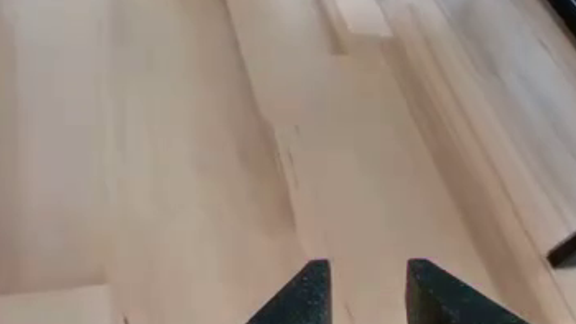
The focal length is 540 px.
1. Of the spot at <451, 244> and the spot at <471, 53>, which has the smaller depth? Answer in JSON.
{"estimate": "spot at <451, 244>"}
2. Is the spot at <568, 278> set back farther from the camera than the spot at <214, 231>? Answer in JSON.
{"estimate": true}
3. depth from camera for the spot at <433, 191>
Answer in millimeters. Answer in JSON.
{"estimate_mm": 328}
4. For this image, determine the depth of the spot at <326, 231>. Answer in millimeters. Answer in JSON.
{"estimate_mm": 281}
5. please estimate depth for the spot at <293, 196>
Answer in millimeters. Answer in JSON.
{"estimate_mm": 288}
